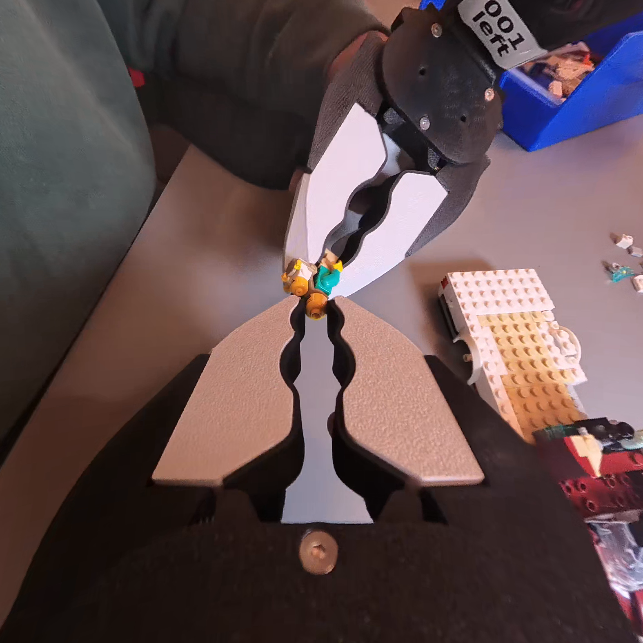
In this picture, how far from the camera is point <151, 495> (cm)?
Approximately 6.1 cm

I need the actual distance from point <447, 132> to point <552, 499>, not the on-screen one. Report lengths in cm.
Approximately 16.4 cm

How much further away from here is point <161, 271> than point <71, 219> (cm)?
Approximately 3.5 cm

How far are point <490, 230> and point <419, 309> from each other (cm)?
Approximately 11.0 cm

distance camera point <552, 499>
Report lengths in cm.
Approximately 6.1 cm

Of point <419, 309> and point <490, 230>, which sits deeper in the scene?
Point <490, 230>

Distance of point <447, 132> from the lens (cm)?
Approximately 16.4 cm

